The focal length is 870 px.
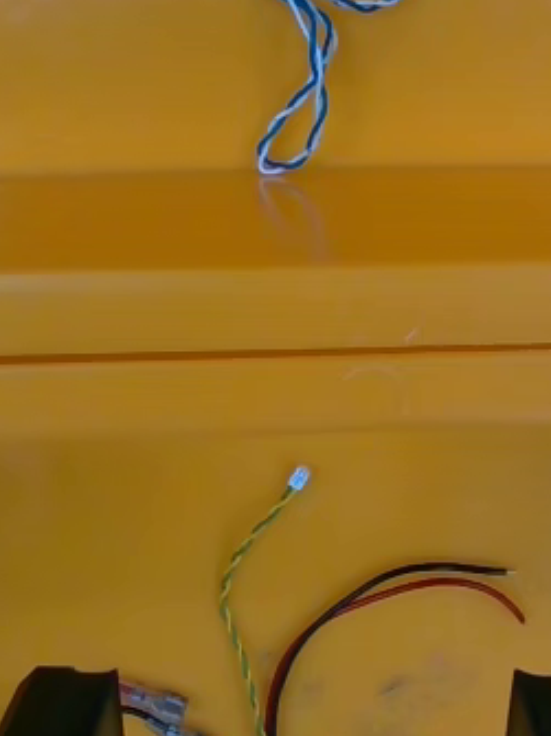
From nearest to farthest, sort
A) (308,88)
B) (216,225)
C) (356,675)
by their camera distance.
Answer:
(216,225) < (308,88) < (356,675)

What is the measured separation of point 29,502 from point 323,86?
13.2 centimetres

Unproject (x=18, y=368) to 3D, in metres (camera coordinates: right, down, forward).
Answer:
(-0.044, 0.000, 0.152)

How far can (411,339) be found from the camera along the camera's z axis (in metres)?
0.149

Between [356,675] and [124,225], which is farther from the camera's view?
[356,675]

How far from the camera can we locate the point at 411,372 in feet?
0.494

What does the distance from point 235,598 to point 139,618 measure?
0.090 ft

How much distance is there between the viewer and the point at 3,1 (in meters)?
0.187

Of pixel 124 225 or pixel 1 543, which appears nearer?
pixel 124 225

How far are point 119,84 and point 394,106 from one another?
0.063 m

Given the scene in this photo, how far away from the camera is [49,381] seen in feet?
0.501

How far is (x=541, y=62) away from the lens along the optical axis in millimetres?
188

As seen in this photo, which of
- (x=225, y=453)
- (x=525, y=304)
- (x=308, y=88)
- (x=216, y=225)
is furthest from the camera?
(x=225, y=453)

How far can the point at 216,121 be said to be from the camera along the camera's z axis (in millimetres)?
196

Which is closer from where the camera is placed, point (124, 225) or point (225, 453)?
point (124, 225)

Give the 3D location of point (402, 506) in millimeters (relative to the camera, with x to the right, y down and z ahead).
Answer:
(34, 36, 236)

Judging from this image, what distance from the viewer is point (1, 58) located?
19.1 cm

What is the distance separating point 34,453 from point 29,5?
0.111m

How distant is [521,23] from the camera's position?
0.607 feet

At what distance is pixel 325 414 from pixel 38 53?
0.350 ft

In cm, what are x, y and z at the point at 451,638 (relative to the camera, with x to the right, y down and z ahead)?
(5.0, 7.6, 25.2)

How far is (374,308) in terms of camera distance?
14.7 centimetres

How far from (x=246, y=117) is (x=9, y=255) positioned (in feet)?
0.221
